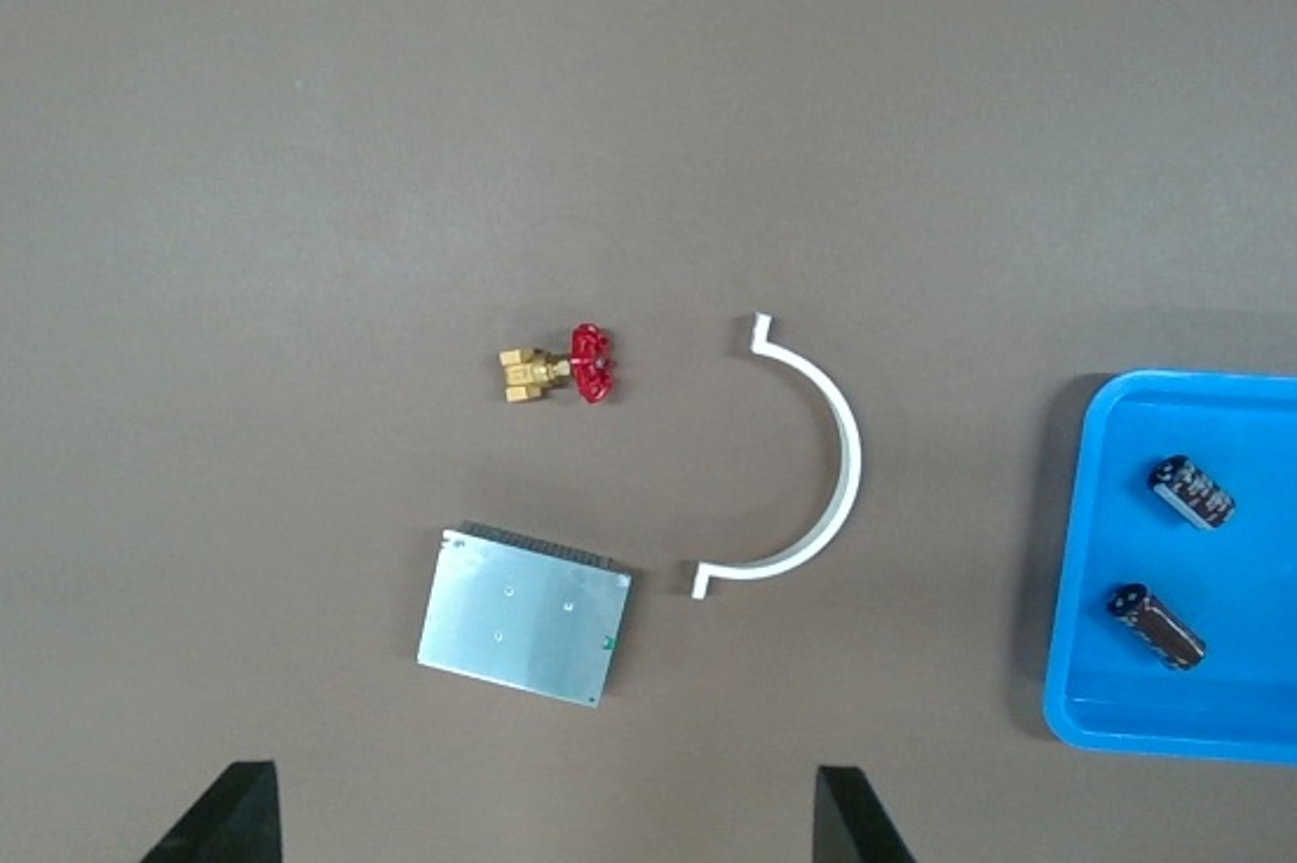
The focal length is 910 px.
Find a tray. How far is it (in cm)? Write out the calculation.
Position in the image: (1255, 580)
Edges: (1193, 755), (1216, 374)
Size in pixels = √((1216 − 1193)² + (755 − 374)²) = 382 px
True size ≈ 26.1 cm
Depth = focal length × true size / size in pixels = 910 × 26.1 / 382 = 62.2 cm
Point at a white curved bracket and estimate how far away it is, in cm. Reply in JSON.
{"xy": [847, 484], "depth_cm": 60.8}
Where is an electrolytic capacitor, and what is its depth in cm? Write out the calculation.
Position in the image: (1136, 603)
Edges: (1116, 590), (1199, 663)
Size in pixels = √((1199 − 1116)² + (663 − 590)²) = 111 px
True size ≈ 7.2 cm
Depth = focal length × true size / size in pixels = 910 × 7.2 / 111 = 59.0 cm
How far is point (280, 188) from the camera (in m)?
0.619
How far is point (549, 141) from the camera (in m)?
0.606
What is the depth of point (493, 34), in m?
0.597
